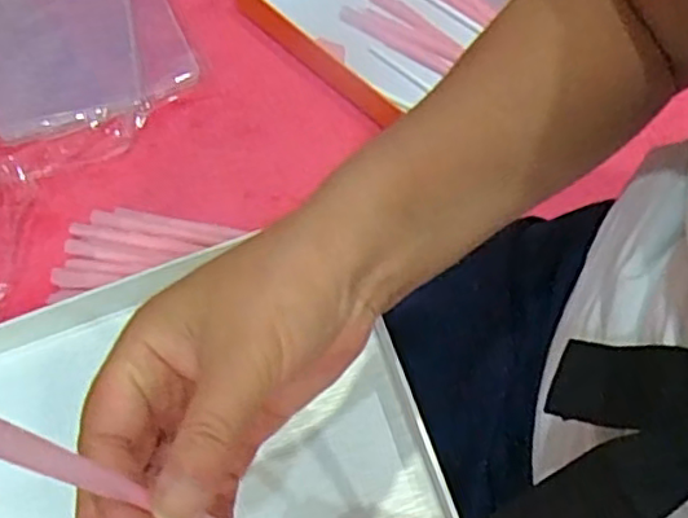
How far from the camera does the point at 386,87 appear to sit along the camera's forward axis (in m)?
0.753

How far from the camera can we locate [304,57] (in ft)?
2.516

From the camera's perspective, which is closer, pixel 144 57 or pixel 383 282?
pixel 383 282

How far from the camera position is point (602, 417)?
0.282 metres

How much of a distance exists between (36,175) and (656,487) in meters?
0.604

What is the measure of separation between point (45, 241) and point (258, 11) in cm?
30.8

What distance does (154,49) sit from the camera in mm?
757

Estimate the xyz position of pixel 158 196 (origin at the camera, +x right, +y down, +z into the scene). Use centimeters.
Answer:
(-16.8, -5.6, 67.5)

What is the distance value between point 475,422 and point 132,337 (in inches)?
7.73

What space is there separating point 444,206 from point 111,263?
0.389 metres

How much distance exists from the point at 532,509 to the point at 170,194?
0.472m

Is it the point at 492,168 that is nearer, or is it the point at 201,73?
the point at 492,168

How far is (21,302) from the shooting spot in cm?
60.6

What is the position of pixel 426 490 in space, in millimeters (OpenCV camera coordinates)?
(42, 119, 384)

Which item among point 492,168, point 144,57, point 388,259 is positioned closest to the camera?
point 388,259

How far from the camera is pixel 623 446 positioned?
0.259 m

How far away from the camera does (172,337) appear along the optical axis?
260mm

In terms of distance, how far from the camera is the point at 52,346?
0.445 metres

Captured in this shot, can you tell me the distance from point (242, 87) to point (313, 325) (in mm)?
545

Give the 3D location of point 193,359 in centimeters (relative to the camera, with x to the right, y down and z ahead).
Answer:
(-5.3, 3.5, 25.9)

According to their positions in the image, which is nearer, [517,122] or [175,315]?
[175,315]

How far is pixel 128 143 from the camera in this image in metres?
0.704

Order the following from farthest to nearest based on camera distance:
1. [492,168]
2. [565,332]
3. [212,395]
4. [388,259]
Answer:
1. [565,332]
2. [492,168]
3. [388,259]
4. [212,395]
